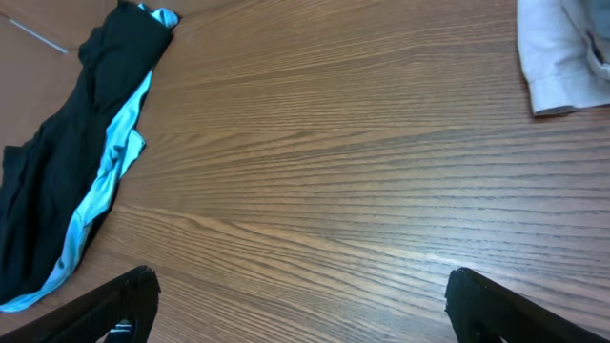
- measured depth of pixel (453, 174): 281 mm
- which farther pixel (535, 179) vs pixel (430, 19): pixel (430, 19)
- pixel (302, 114) range from camera: 385 mm
- measured depth of pixel (576, 17): 245 mm
- pixel (258, 177) depth value: 383 mm
- camera-to-pixel (489, 238) distance: 251 mm
- true distance pixel (302, 114) to pixel (576, 17): 265 mm
